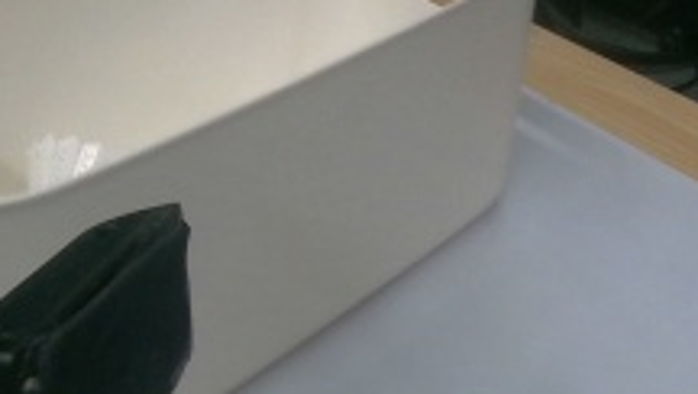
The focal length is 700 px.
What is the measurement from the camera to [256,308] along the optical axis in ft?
0.900

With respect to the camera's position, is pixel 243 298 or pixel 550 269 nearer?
pixel 243 298

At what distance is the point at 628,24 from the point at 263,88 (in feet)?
4.939

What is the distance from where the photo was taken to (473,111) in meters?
0.299

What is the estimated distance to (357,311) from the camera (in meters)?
0.336

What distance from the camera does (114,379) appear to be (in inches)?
2.95

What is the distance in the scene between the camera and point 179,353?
9.0cm

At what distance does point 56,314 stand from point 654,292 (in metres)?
0.320

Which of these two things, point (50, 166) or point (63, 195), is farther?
point (50, 166)

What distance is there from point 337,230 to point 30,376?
219 millimetres

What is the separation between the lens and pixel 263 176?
0.769ft

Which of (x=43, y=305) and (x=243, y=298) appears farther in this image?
(x=243, y=298)

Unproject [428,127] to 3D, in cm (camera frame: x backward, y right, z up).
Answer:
(-28.3, 3.2, 2.8)

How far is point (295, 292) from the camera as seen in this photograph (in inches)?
11.27

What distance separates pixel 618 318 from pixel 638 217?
7.1 cm

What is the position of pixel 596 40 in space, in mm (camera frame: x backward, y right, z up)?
(-1655, 599, 380)

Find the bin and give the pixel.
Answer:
[214,92]

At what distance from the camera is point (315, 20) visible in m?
0.436
